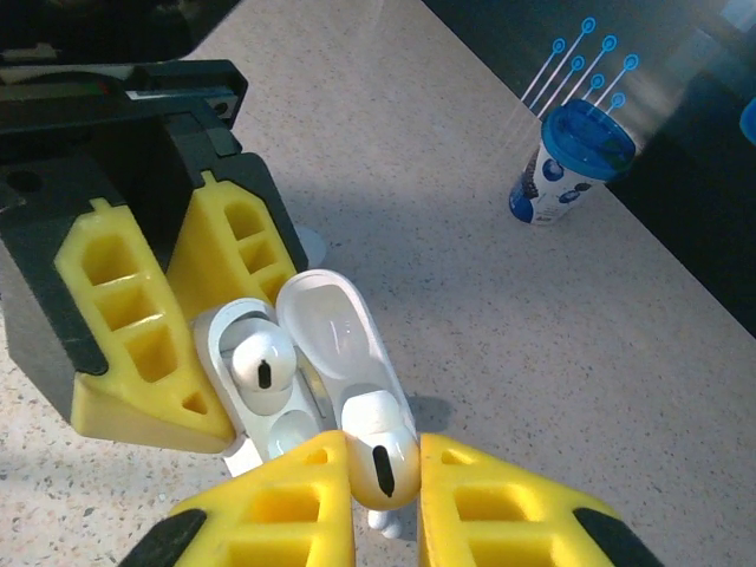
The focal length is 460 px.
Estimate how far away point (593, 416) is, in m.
0.395
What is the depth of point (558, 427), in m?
0.377
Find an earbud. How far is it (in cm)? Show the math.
Position in the image: (384, 451)
Opposite edges: (373, 392), (391, 509)
Span in pixels = √((391 − 373)² + (509 − 392)²) = 118 px
Physical span ≈ 2.2 cm
Depth = focal length × physical span ÷ span in pixels = 460 × 2.2 ÷ 118 = 8.6 cm
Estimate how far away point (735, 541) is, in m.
0.372
